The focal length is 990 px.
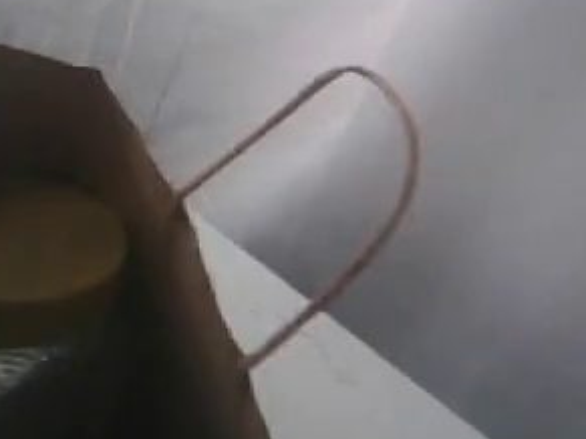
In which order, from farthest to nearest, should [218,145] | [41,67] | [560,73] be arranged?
[218,145] > [560,73] > [41,67]

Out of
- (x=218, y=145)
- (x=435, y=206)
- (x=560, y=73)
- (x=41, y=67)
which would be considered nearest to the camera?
(x=41, y=67)

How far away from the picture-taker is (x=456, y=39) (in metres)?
0.64

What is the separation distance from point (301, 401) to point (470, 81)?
0.23 meters

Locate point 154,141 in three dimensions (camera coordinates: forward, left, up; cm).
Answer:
(84.8, 12.0, 6.6)

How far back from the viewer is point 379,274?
2.508ft

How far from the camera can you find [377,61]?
0.68 m

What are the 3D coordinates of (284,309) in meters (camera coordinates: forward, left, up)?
(0.687, 0.006, -0.060)

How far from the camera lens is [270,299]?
2.255ft

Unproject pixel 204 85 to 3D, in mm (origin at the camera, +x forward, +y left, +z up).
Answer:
(787, 71, 107)

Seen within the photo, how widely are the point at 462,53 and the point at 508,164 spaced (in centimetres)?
8.0

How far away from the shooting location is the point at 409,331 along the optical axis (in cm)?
77.4

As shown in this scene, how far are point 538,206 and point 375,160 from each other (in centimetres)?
12.0

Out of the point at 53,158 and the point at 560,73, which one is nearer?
the point at 53,158

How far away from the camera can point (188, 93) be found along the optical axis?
80.0 cm

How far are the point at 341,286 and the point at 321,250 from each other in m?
0.03

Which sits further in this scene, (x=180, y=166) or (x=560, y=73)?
(x=180, y=166)

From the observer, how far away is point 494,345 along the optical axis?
737 millimetres

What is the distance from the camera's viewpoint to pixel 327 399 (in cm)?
65.8

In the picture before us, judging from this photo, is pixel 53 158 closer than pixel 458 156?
Yes

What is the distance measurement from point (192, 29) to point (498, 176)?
0.874 ft

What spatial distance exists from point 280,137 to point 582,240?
0.771 feet

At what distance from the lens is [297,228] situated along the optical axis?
0.79 m
